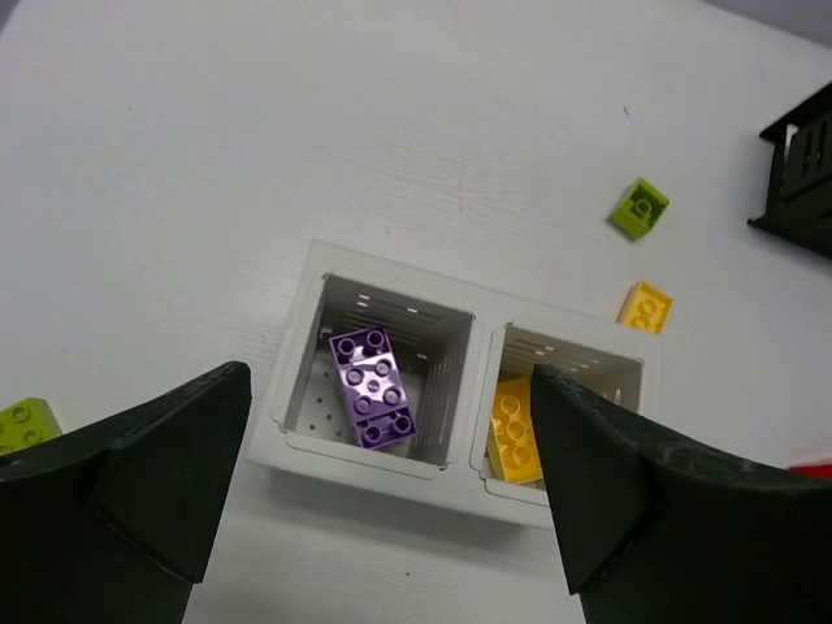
> If the lime green lego @ (637, 215) is dragged toward the purple lego @ (365, 363), which side of the lime green lego @ (637, 215) trails, right or left?
right
> If you average the pixel positions of the purple lego @ (365, 363) and the yellow lego @ (648, 306), is the result to the right or left of the purple lego @ (365, 363)?
right
> Sweeping upward from the bottom border of the picture, would the purple lego @ (365, 363) be reached after the lime green lego @ (637, 215)?
no
> If an ultrasonic sensor beside the lens pinged both, which echo would return last: the purple lego @ (365, 363) or the yellow lego @ (648, 306)?
the yellow lego
> Which statement about distance from the camera is false: the lime green lego @ (637, 215) is nearer or the purple lego @ (365, 363) is nearer?
the lime green lego is nearer
> Would turning the camera to the right make the lime green lego @ (637, 215) drift toward the edge of the frame?
no
